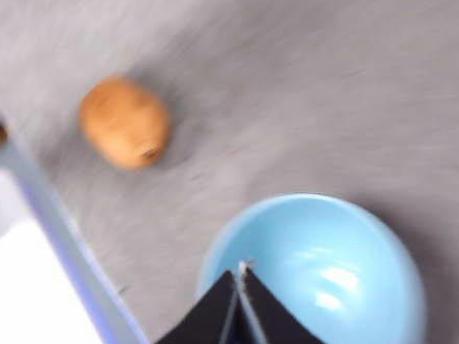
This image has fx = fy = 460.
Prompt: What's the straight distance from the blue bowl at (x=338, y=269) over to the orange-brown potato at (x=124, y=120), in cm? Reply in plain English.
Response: Straight-line distance, the blue bowl at (x=338, y=269) to the orange-brown potato at (x=124, y=120): 19.9 cm.

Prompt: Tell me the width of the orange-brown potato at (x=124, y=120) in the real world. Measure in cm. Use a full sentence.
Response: Measured across, the orange-brown potato at (x=124, y=120) comes to 7.9 cm.

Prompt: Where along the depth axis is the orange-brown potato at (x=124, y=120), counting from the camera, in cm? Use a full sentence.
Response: In camera coordinates, the orange-brown potato at (x=124, y=120) has a depth of 36.7 cm.

